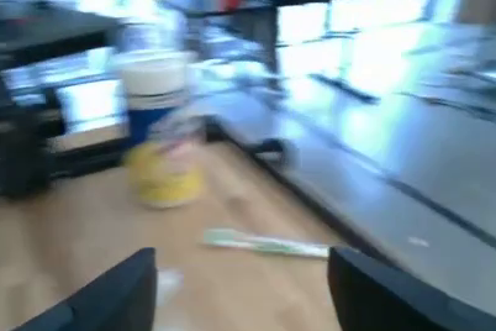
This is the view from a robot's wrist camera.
In the photo, is the white tub at 161,143 right or left of the wrapped toothbrush at 265,245?
left

To bring the white tub at 161,143 over to the wrapped toothbrush at 265,245, does the robot need to move it down or up in the image?
down

